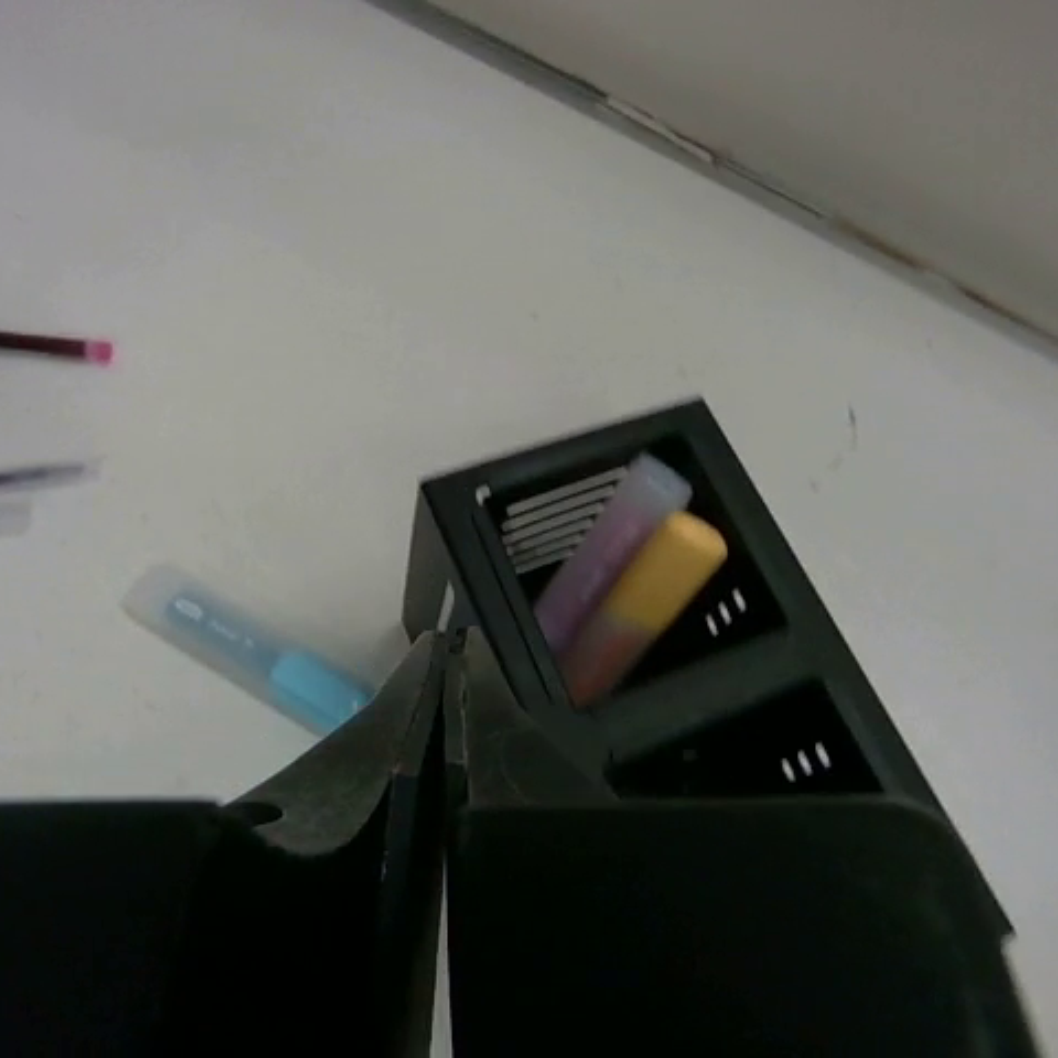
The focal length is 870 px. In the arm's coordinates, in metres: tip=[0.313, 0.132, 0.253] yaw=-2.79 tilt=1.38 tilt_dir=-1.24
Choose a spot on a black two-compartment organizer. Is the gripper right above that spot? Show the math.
Black two-compartment organizer: pixel (752, 704)
Going straight down, the gripper lands at: (401, 860)
Offset right in the picture ≈ 0.098 m
Offset up in the picture ≈ 0.025 m
Picture right, in the arm's axes = (cos(yaw), sin(yaw)) = (cos(-2.79), sin(-2.79)) = (-0.939, -0.344)
Picture up, in the arm's axes = (-sin(yaw), cos(yaw)) = (0.344, -0.939)
Move = offset right * picture right + offset up * picture up = 0.098 * (-0.939, -0.344) + 0.025 * (0.344, -0.939) = (-0.083, -0.057) m
Goal = tip + move = (0.313, 0.132) + (-0.083, -0.057) = (0.230, 0.075) m
Distance to move = sqrt((-0.083)^2 + (-0.057)^2) = 0.101 m
Lined up (within 0.02 m)? 0.101 >= 0.02, so no
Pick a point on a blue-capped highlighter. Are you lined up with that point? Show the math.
Blue-capped highlighter: pixel (168, 605)
Going straight down, the gripper lands at: (401, 860)
Offset right in the picture ≈ -0.104 m
Offset up in the picture ≈ 0.100 m
Picture right, in the arm's axes = (cos(yaw), sin(yaw)) = (cos(-2.79), sin(-2.79)) = (-0.939, -0.344)
Picture up, in the arm's axes = (-sin(yaw), cos(yaw)) = (0.344, -0.939)
Move = offset right * picture right + offset up * picture up = -0.104 * (-0.939, -0.344) + 0.100 * (0.344, -0.939) = (0.132, -0.058) m
Goal = tip + move = (0.313, 0.132) + (0.132, -0.058) = (0.445, 0.074) m
Distance to move = sqrt(0.132^2 + (-0.058)^2) = 0.144 m
Lined up (within 0.02 m)? 0.144 >= 0.02, so no
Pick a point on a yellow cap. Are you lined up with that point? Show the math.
Yellow cap: pixel (684, 552)
Going straight down, the gripper lands at: (401, 860)
Offset right in the picture ≈ 0.082 m
Offset up in the picture ≈ 0.075 m
Picture right, in the arm's axes = (cos(yaw), sin(yaw)) = (cos(-2.79), sin(-2.79)) = (-0.939, -0.344)
Picture up, in the arm's axes = (-sin(yaw), cos(yaw)) = (0.344, -0.939)
Move = offset right * picture right + offset up * picture up = 0.082 * (-0.939, -0.344) + 0.075 * (0.344, -0.939) = (-0.051, -0.099) m
Goal = tip + move = (0.313, 0.132) + (-0.051, -0.099) = (0.262, 0.033) m
Distance to move = sqrt((-0.051)^2 + (-0.099)^2) = 0.111 m
Lined up (within 0.02 m)? 0.111 >= 0.02, so no
